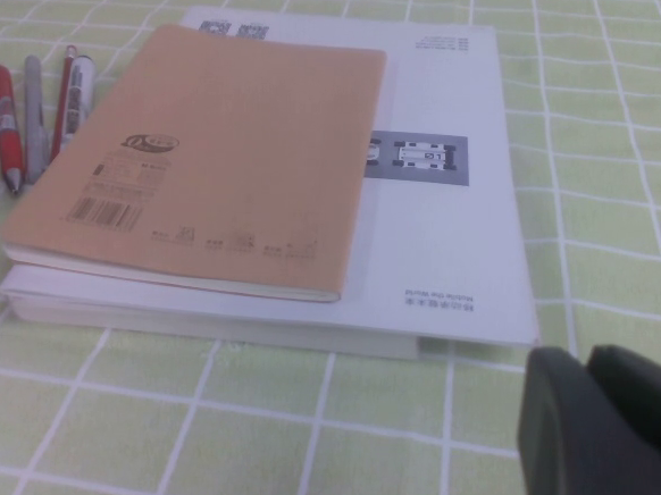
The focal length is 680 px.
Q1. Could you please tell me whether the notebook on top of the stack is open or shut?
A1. The notebook is shut.

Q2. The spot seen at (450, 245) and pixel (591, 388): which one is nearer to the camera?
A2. pixel (591, 388)

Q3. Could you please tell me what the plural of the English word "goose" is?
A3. The plural of "goose" is "geese".

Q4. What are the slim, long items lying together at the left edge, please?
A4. Pens or similar writing tools

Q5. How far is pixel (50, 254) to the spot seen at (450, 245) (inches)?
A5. 6.6

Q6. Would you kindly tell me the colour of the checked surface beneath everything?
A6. Light green with white lines

